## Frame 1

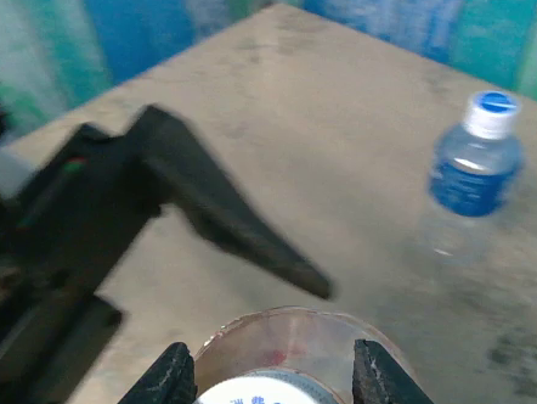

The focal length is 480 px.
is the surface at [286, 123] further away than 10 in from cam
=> yep
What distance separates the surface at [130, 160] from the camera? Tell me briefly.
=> Approximately 6.2 in.
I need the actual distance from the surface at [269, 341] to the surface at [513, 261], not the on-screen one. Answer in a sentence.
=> It's about 15.0 in.
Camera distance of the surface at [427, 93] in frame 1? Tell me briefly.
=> Depth: 23.8 in.
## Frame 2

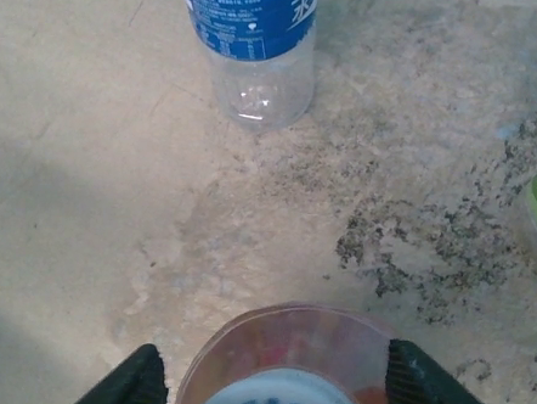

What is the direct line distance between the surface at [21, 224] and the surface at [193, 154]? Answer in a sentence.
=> I'd say 4.5 in.
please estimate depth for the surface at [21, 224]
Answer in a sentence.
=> The depth is 11.5 in.
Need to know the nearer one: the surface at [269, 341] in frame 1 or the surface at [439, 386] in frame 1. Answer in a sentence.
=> That's the surface at [269, 341] in frame 1.
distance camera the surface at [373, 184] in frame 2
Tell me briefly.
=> 11.0 in or so.
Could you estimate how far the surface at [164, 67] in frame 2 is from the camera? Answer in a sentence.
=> It's roughly 12.9 in from the lens.
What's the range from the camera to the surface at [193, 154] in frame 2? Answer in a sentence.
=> The surface at [193, 154] in frame 2 sits about 11.8 in away.
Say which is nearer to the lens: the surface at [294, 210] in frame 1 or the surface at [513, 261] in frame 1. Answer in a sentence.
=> The surface at [513, 261] in frame 1 is closest.
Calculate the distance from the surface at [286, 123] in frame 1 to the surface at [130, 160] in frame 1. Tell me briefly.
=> 17.7 in
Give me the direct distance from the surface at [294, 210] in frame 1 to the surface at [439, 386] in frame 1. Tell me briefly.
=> Around 8.4 in.
